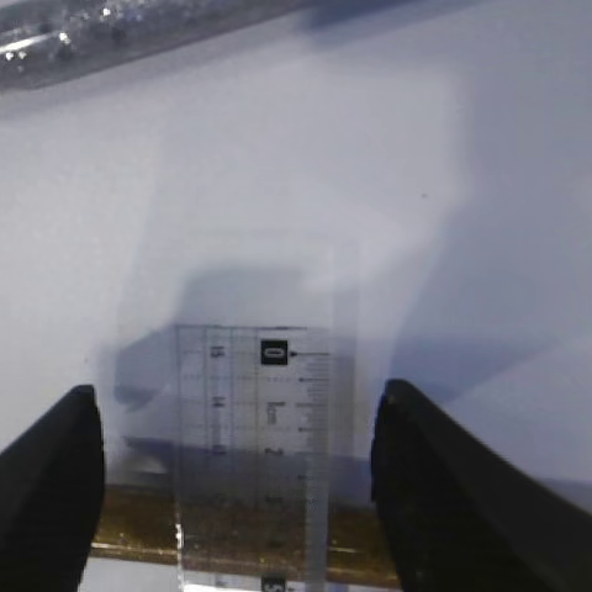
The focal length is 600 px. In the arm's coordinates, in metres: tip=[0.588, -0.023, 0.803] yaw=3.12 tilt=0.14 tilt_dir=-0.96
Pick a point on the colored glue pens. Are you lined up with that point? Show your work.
Colored glue pens: pixel (215, 524)
Going straight down, the gripper lands at: (234, 399)
Gap right in the image ≈ -0.003 m
Gap up in the image ≈ -0.026 m
Image right, in the arm's axes = (cos(yaw), sin(yaw)) = (cos(3.12), sin(3.12)) = (-1.000, 0.022)
Image up, in the arm's axes = (-sin(yaw), cos(yaw)) = (-0.022, -1.000)
Move = gap right × image right + gap up × image up = -0.003 × (-1.000, 0.022) + (-0.026) × (-0.022, -1.000) = (0.004, 0.026) m
Target = tip + move = (0.588, -0.023) + (0.004, 0.026) = (0.592, 0.003) m
Length of the move = √(0.004² + 0.026²) = 0.026 m
Lined up (within 0.02 m)? 0.026 ≥ 0.02, so no
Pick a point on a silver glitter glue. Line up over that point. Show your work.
Silver glitter glue: pixel (104, 37)
Going straight down, the gripper lands at: (234, 399)
Gap right in the image ≈ -0.023 m
Gap up in the image ≈ 0.068 m
Image right, in the arm's axes = (cos(yaw), sin(yaw)) = (cos(3.12), sin(3.12)) = (-1.000, 0.022)
Image up, in the arm's axes = (-sin(yaw), cos(yaw)) = (-0.022, -1.000)
Move = gap right × image right + gap up × image up = -0.023 × (-1.000, 0.022) + 0.068 × (-0.022, -1.000) = (0.022, -0.069) m
Target = tip + move = (0.588, -0.023) + (0.022, -0.069) = (0.610, -0.092) m
Length of the move = √(0.022² + (-0.069)²) = 0.072 m
Lined up to begin with (within 0.02 m)? 0.072 ≥ 0.02, so no
